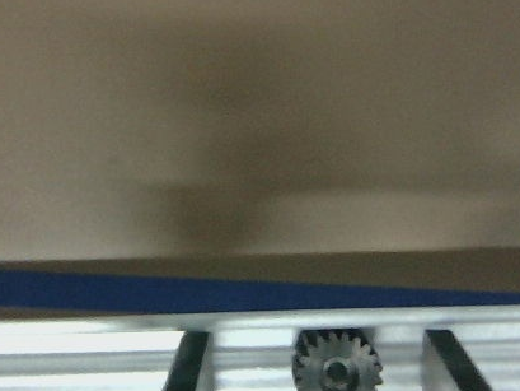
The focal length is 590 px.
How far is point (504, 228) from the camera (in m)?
0.15
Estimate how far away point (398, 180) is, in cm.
14.8
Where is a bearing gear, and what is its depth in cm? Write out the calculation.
Pixel: (336, 363)
Edges: (294, 374), (379, 374)
Size in the image = 379 - 294 = 85 px
True size: about 2.1 cm
Distance = focal length * true size / size in the image = 590 * 2.1 / 85 = 14.6 cm
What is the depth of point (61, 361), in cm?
15.0
